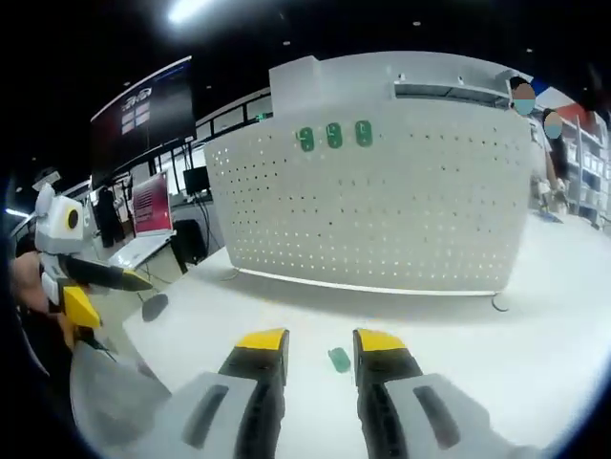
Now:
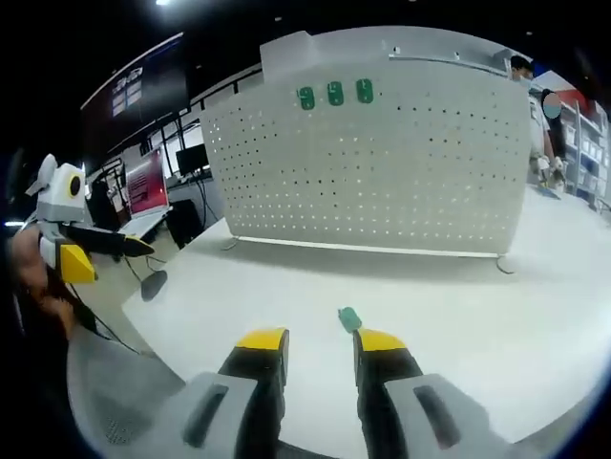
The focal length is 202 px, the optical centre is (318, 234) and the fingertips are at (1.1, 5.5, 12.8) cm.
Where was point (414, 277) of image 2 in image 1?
[409, 317]
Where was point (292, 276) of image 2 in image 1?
[292, 312]
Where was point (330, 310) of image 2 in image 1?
[324, 349]
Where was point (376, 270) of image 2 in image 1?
[374, 310]
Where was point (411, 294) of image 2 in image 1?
[404, 334]
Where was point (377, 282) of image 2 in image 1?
[371, 322]
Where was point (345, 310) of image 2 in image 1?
[336, 351]
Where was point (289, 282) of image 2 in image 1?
[289, 317]
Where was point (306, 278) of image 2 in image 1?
[303, 315]
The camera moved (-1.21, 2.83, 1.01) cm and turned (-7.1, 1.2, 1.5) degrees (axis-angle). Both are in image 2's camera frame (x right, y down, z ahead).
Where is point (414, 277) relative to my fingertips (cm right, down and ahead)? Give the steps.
In image 1: (409, 317)
Lens distortion: too large to triangulate
Depth ≈ 32.9 cm
Right of the camera ≈ 17.4 cm
Down from the camera ≈ 7.7 cm
Offset = (right, down, depth) − fingertips = (17.4, 7.7, 32.9) − (1.1, 5.5, 12.8) = (16.3, 2.2, 20.1) cm
Would closing now pinch that exact spot? no
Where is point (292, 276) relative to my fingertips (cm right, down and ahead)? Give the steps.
In image 1: (292, 312)
Lens distortion: too large to triangulate
Depth ≈ 38.6 cm
Right of the camera ≈ -5.0 cm
Down from the camera ≈ 8.2 cm
Offset = (right, down, depth) − fingertips = (-5.0, 8.2, 38.6) − (1.1, 5.5, 12.8) = (-6.1, 2.7, 25.8) cm
Would closing now pinch that exact spot? no
